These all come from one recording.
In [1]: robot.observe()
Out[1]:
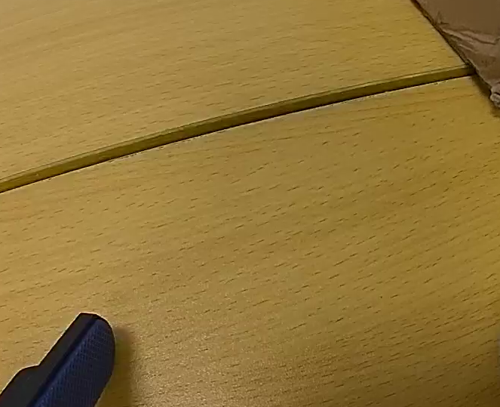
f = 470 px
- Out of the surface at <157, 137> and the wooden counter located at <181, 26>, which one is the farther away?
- the wooden counter located at <181, 26>
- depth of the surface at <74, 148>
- 16.1 centimeters
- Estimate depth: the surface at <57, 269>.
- 13.4 centimeters
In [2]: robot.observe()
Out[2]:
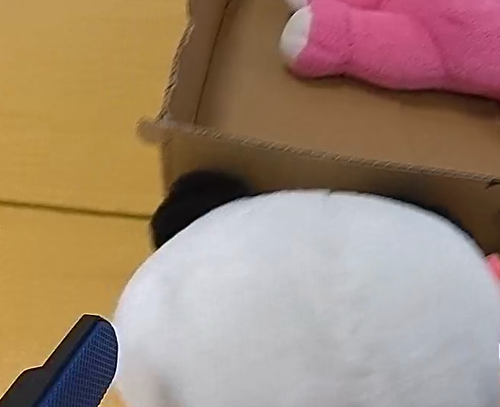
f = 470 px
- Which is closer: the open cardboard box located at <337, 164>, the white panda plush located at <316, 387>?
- the white panda plush
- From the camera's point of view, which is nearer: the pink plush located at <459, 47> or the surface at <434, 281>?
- the surface at <434, 281>
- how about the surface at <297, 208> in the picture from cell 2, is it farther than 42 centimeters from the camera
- no
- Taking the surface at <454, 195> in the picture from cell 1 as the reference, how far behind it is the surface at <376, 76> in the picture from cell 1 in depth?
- 3.2 centimeters
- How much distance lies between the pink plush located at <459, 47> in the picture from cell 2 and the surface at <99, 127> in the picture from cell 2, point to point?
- 29.5 centimeters
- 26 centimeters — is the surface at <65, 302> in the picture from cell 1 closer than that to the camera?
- yes
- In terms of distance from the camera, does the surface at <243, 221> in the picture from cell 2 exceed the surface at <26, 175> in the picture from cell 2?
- no
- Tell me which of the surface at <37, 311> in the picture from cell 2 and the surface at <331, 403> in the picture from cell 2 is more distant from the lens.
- the surface at <37, 311> in the picture from cell 2
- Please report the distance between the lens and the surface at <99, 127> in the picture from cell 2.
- 34.2 centimeters
